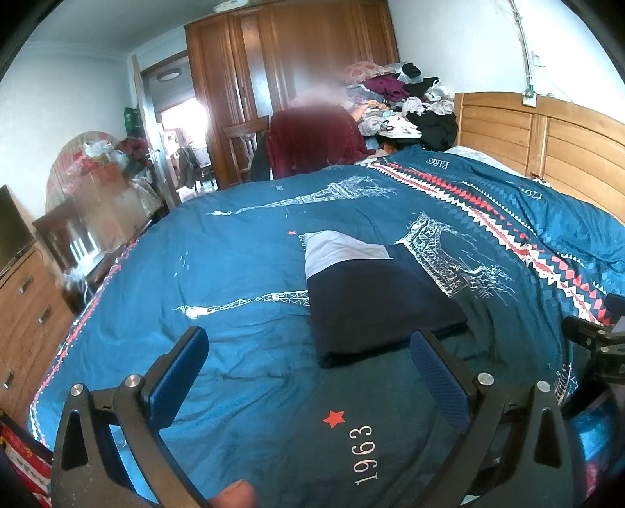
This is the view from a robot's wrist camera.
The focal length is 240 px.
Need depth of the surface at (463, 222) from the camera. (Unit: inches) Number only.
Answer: 24.6
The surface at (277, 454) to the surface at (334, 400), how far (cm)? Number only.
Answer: 11.6
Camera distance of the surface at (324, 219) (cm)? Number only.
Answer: 79.1
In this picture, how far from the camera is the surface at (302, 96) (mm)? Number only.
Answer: 1684
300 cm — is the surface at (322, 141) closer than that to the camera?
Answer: yes
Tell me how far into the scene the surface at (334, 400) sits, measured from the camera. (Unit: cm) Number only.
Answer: 30.5
